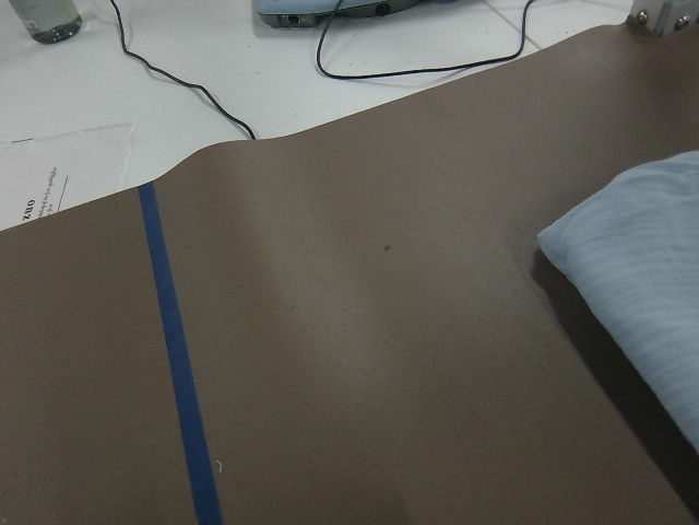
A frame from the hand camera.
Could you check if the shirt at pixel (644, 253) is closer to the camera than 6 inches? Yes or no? no
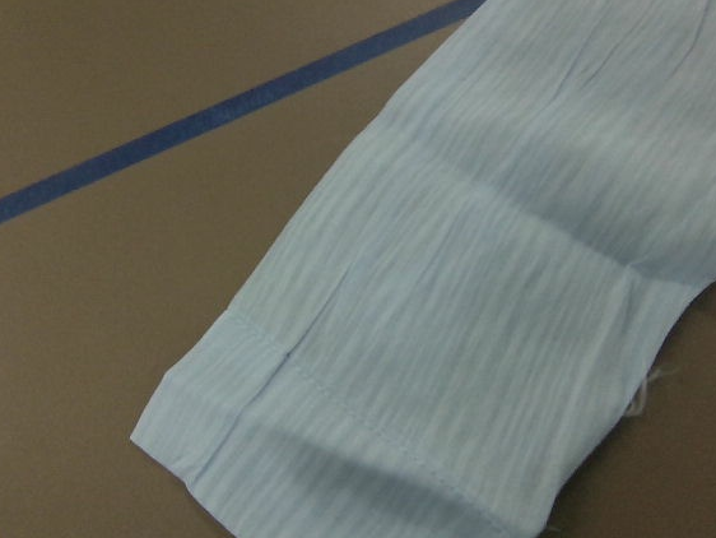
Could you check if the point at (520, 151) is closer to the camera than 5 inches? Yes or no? no
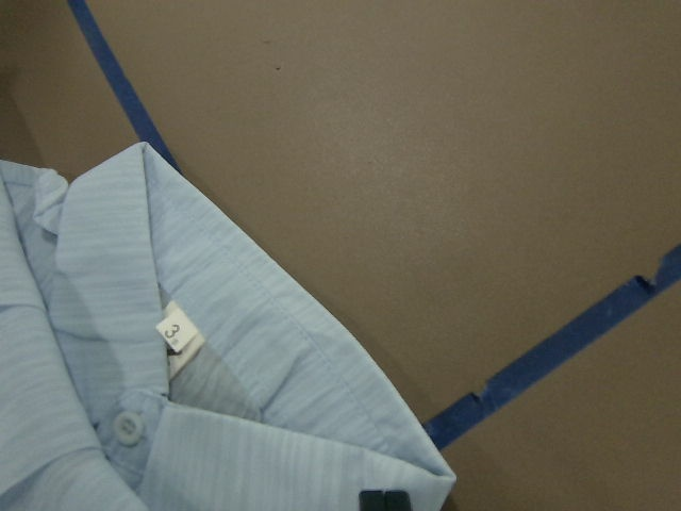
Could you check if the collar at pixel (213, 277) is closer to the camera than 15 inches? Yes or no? yes
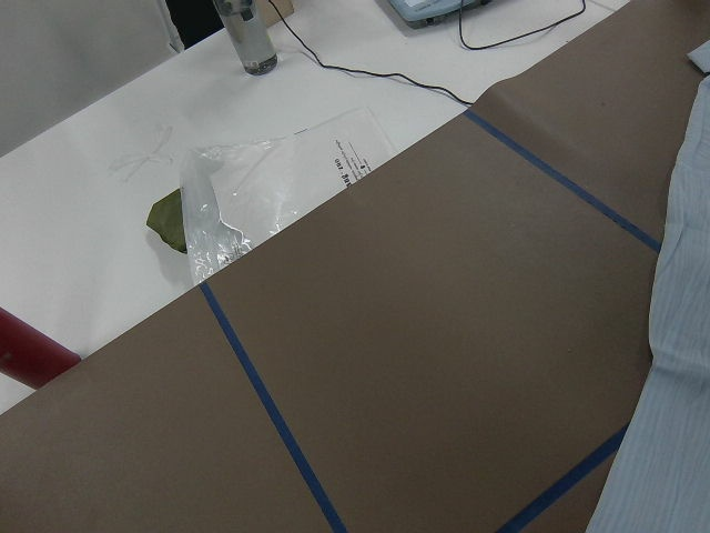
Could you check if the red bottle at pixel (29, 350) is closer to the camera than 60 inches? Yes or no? yes
